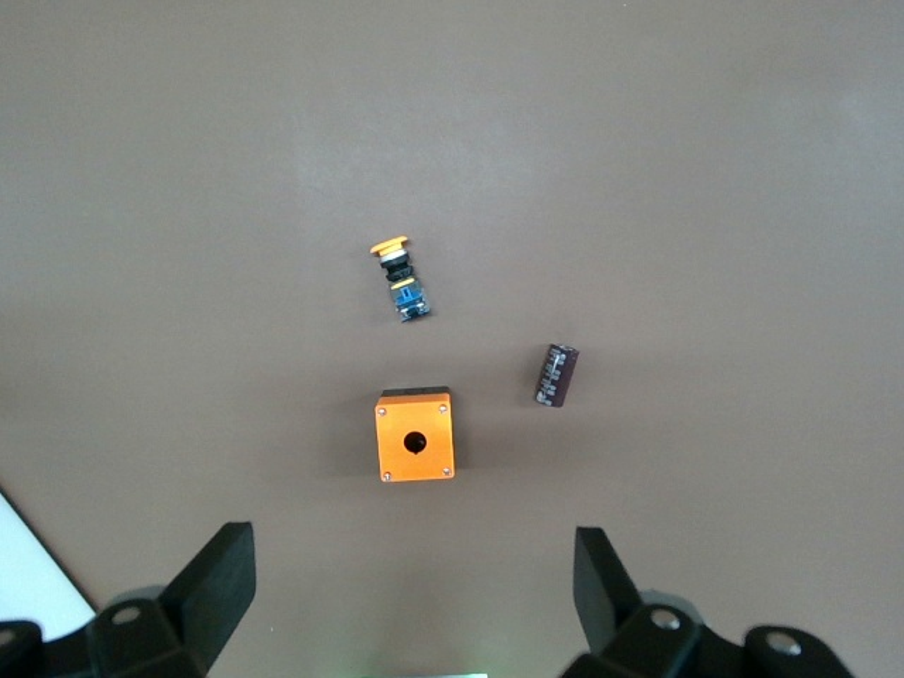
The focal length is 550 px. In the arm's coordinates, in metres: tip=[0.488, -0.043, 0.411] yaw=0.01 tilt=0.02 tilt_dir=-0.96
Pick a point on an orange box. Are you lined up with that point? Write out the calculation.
Orange box: at (415, 448)
Spot straight below the gripper: (437, 347)
Offset right in the picture ≈ -0.022 m
Offset up in the picture ≈ -0.093 m
Picture right, in the arm's axes = (cos(yaw), sin(yaw)) = (cos(0.01), sin(0.01)) = (1.000, 0.010)
Picture up, in the arm's axes = (-sin(yaw), cos(yaw)) = (-0.010, 1.000)
Move = offset right · picture right + offset up · picture up = -0.022 · (1.000, 0.010) + (-0.093) · (-0.010, 1.000) = (-0.021, -0.093) m
New position = tip + move = (0.488, -0.043) + (-0.021, -0.093) = (0.467, -0.136) m
Distance to move = √((-0.021)² + (-0.093)²) = 0.095 m
Lined up (within 0.02 m)? 0.095 ≥ 0.02, so no
